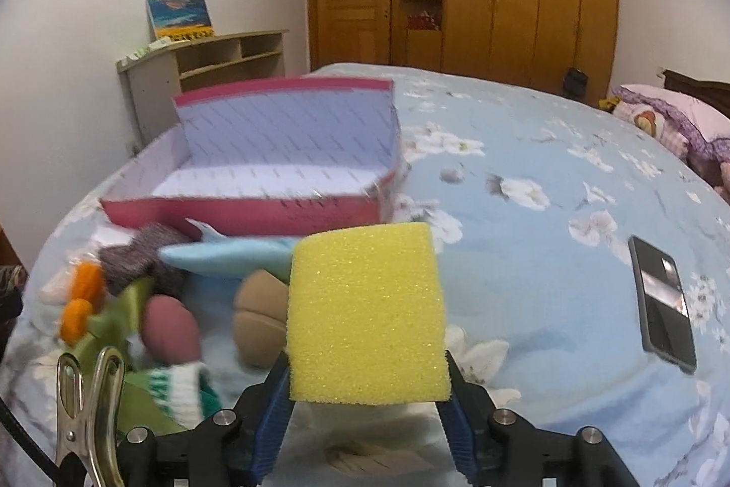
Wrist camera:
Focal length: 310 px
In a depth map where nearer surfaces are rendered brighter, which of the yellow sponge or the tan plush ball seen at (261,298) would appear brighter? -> the yellow sponge
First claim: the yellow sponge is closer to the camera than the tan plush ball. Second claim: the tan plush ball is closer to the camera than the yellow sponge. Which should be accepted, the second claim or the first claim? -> the first claim
